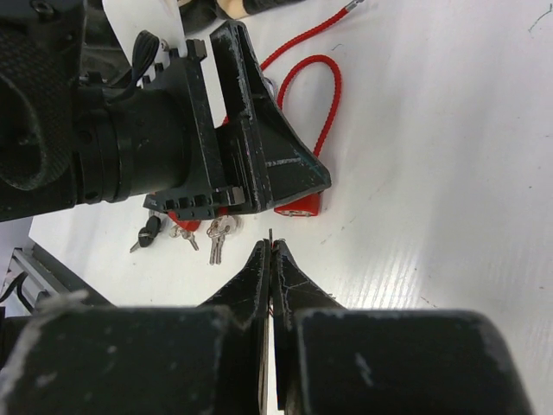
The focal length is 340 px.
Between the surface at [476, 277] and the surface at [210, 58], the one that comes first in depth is the surface at [476, 277].
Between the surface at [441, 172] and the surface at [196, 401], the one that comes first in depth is the surface at [196, 401].
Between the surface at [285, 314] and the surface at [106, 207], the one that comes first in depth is the surface at [285, 314].
